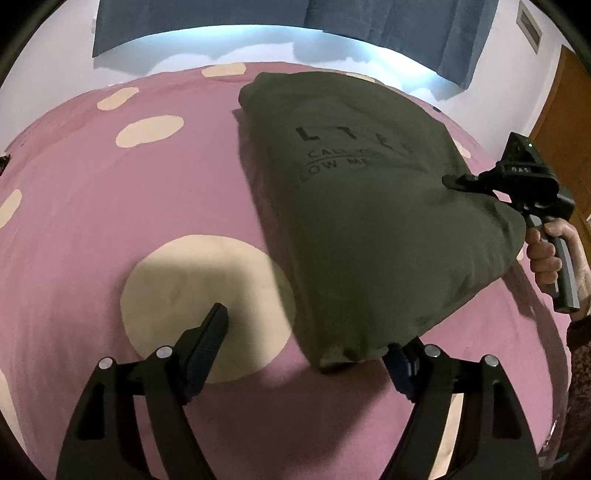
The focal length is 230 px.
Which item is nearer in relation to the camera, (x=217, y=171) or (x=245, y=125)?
(x=217, y=171)

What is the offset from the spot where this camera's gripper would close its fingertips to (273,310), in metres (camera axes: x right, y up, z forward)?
(-0.013, -0.002, 0.002)

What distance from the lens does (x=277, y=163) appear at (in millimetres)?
149

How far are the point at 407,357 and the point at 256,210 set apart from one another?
0.469 ft

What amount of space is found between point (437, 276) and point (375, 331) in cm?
4.3

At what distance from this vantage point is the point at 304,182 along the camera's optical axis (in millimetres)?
130

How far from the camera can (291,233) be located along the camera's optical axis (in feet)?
0.434

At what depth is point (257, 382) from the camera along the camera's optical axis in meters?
0.107

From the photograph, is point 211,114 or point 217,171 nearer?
point 217,171

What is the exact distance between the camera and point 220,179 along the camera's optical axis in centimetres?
18.8

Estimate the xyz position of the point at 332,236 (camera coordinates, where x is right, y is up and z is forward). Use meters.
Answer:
(0.018, 0.006, 0.112)

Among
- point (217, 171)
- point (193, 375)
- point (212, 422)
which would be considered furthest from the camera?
point (217, 171)

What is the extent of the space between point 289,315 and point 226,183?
0.405ft

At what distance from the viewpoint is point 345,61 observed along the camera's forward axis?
672 millimetres

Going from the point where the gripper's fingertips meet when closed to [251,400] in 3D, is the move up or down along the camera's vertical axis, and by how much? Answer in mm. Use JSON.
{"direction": "down", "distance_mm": 46}

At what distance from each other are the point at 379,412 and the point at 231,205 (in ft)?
0.583

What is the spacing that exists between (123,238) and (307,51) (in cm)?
88.3

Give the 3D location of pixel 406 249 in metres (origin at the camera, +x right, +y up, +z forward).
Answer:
(0.053, 0.000, 0.101)

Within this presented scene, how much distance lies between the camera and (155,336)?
0.354 feet

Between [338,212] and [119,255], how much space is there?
0.498 feet

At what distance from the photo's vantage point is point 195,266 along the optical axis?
0.139 m

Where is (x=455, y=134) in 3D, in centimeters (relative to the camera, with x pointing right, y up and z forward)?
(45.8, 33.0, 48.2)

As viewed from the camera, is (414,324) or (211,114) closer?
(414,324)

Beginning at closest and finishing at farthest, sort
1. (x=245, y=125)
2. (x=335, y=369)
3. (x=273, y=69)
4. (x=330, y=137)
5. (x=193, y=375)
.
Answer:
1. (x=193, y=375)
2. (x=335, y=369)
3. (x=330, y=137)
4. (x=245, y=125)
5. (x=273, y=69)

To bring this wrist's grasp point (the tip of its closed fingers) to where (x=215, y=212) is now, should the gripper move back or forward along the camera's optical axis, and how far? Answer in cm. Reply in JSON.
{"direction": "forward", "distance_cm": 3.6}

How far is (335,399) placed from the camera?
4.22 inches

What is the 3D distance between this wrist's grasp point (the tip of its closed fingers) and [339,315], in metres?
0.036
